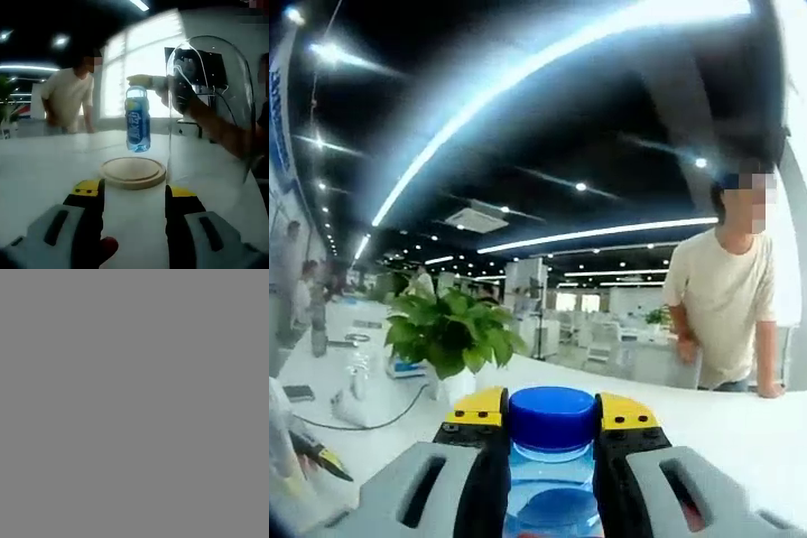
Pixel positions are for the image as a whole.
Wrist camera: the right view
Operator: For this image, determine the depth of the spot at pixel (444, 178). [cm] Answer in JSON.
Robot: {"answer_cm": 321.7}
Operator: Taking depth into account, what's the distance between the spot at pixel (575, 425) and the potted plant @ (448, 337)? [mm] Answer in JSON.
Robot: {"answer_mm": 489}
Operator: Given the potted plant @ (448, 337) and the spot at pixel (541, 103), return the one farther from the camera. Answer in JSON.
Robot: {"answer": "spot at pixel (541, 103)"}
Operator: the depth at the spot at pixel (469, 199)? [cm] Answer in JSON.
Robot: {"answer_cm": 371.9}
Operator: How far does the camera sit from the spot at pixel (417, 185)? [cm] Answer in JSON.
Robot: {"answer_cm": 338.1}
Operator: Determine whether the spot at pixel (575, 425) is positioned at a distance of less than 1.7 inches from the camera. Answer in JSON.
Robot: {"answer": false}
